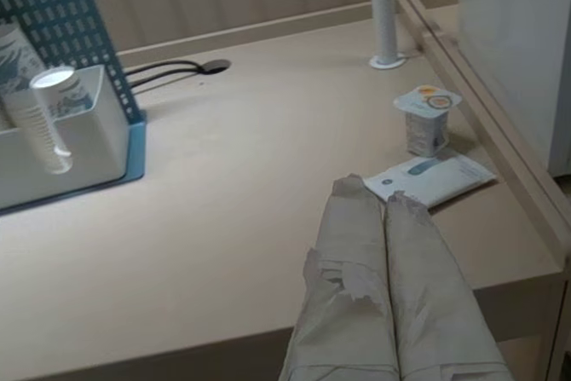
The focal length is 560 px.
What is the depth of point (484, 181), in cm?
60.7
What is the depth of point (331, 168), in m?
0.681
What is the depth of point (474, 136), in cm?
68.2
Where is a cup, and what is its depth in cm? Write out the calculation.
Position in the image: (60, 90)
Edges: (48, 69), (73, 114)
Apparent size = sqrt((73 - 48)**2 + (114 - 69)**2) = 51 px
True size ~ 6.0 cm
Distance = focal length * true size / apparent size = 560 * 6.0 / 51 = 65.9 cm
